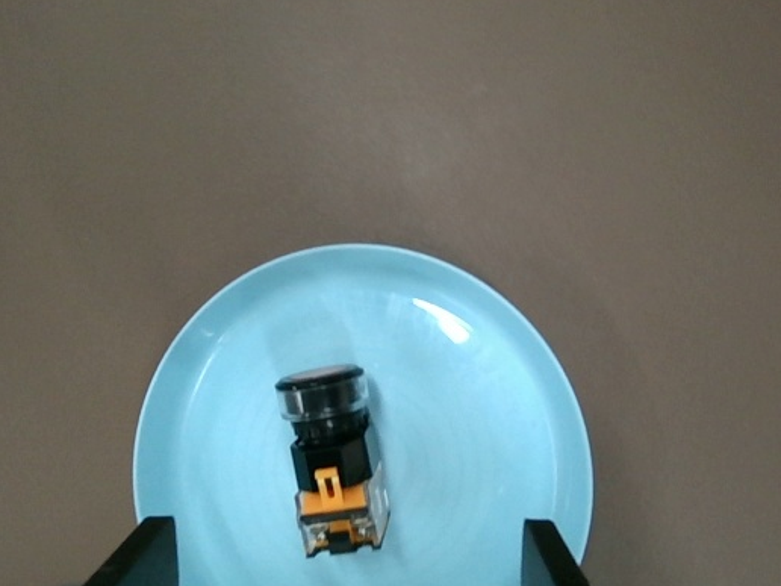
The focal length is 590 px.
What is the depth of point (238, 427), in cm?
25.6
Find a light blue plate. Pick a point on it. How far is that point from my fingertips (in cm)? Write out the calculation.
Where the fingertips would meet: at (349, 550), depth ≈ 16.4 cm
Light blue plate: at (477, 420), depth ≈ 24.2 cm
Forward = object depth - fingertip depth = 24.2 - 16.4 = 7.8 cm
Right of the fingertips ≈ 4.8 cm
Down from the fingertips ≈ -2.5 cm
Total distance = √(forward² + right² + down²) = √(7.8² + 4.8² + (-2.5)²) = 9.5 cm
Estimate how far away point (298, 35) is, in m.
0.266
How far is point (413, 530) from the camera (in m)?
0.243
